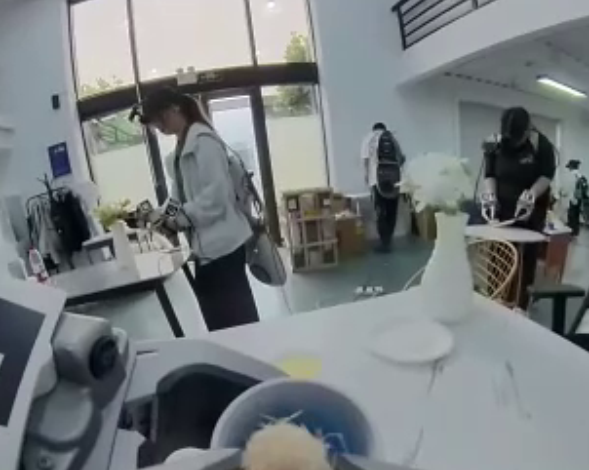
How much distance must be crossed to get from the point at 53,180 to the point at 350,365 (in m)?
4.592

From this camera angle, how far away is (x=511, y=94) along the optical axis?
15.215 ft

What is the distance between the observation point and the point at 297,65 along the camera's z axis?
13.695 ft

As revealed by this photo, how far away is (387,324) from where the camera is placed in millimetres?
510

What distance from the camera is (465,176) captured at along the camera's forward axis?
426 millimetres

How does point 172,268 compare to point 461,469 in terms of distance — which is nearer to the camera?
point 461,469

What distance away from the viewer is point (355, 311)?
1.946 feet

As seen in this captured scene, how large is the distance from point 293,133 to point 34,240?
12.685ft

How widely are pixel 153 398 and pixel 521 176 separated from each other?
2.138 m

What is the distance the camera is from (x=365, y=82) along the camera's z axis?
13.722ft

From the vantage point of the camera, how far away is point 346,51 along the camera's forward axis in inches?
160.19

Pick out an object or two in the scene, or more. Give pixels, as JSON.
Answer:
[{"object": "tall window", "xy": [190, 53]}]

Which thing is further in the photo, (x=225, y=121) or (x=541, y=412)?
(x=225, y=121)

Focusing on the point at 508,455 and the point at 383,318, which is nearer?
the point at 508,455

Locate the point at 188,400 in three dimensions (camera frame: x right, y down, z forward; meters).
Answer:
(-0.059, 0.088, 0.138)

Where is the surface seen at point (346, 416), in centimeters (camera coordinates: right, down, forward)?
(2.5, 8.6, 12.2)

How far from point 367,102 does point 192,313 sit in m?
3.713

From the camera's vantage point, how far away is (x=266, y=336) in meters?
0.531
